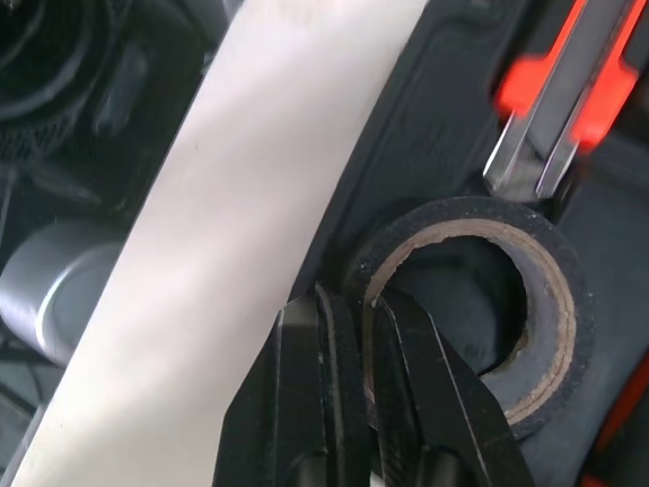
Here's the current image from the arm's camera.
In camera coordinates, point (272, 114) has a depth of fourteen centimetres.
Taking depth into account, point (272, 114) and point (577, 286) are ten centimetres apart.
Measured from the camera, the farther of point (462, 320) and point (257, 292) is point (257, 292).
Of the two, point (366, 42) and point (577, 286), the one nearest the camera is point (577, 286).
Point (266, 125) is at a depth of fourteen centimetres.
